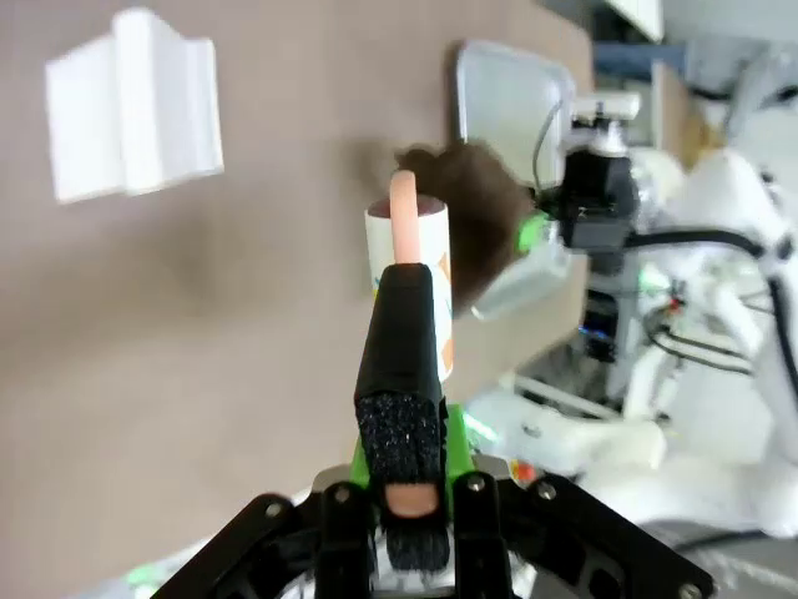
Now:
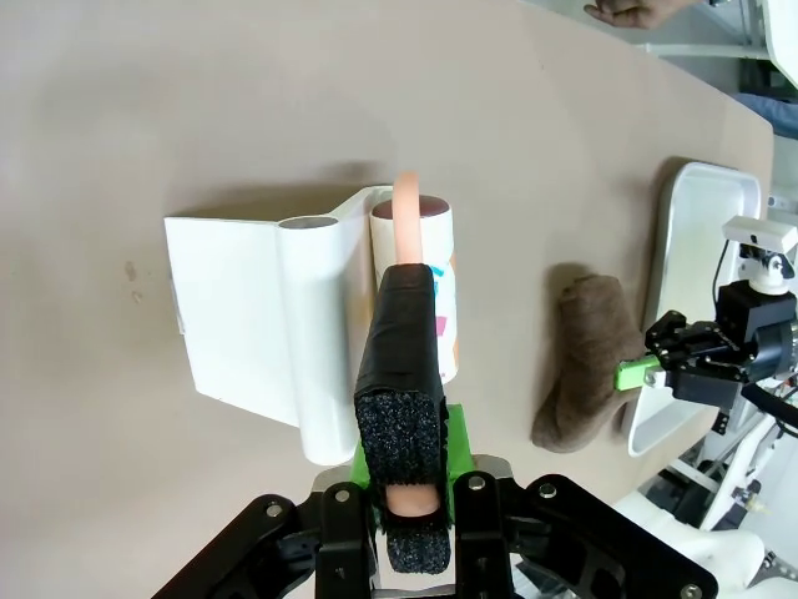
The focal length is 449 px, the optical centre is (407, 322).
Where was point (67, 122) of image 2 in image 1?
out of view
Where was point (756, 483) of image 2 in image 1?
[665, 416]
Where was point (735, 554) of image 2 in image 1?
[632, 436]
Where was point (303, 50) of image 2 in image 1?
out of view
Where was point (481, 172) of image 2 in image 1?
[277, 41]
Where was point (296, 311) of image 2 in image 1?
[122, 73]
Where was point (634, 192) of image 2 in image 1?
[425, 67]
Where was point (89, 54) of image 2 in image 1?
out of view
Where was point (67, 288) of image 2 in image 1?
out of view
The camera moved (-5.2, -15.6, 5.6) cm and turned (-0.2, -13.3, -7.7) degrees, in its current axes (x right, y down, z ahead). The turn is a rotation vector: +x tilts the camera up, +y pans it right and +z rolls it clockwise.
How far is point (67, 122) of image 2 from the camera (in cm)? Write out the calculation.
Match in image 1: out of view, so can't triangulate
Depth by eye ≈ 16.3 cm
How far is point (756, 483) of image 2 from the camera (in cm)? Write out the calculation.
Match in image 1: (665, 416)
Lens distortion: too large to triangulate
Depth by eye ≈ 213.9 cm
